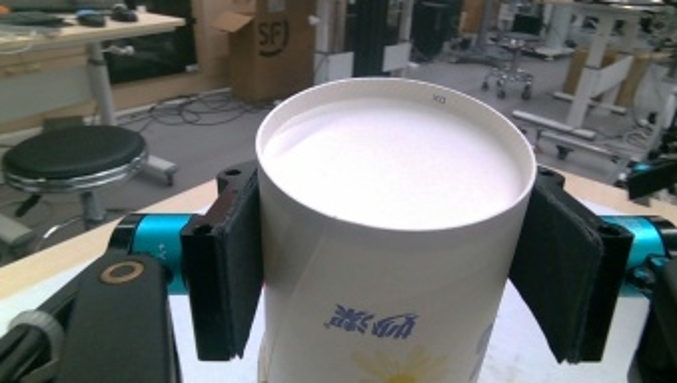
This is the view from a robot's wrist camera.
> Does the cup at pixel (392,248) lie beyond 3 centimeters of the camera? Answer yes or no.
Yes
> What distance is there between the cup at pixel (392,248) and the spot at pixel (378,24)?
Approximately 144.6 centimeters.
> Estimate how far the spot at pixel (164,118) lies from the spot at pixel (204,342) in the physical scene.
Roughly 253.5 centimeters in a straight line.
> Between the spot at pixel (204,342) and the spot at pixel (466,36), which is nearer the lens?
The spot at pixel (204,342) is the nearer one.
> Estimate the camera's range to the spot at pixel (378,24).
I'd say 140.3 centimeters.
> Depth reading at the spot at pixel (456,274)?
7.7 centimeters or so.
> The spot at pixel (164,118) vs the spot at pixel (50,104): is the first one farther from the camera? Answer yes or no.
Yes
